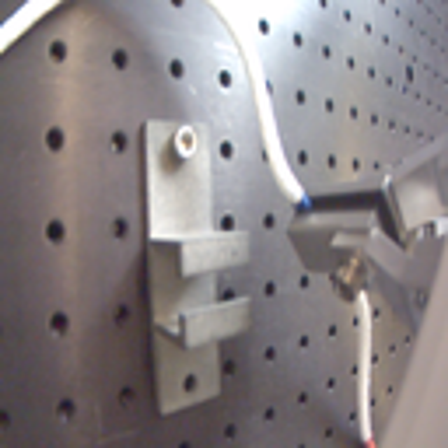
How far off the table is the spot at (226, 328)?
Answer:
1.1 inches
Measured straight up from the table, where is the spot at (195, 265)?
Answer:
1.1 inches
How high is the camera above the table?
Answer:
5.2 inches
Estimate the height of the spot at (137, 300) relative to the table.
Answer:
0.0 inches
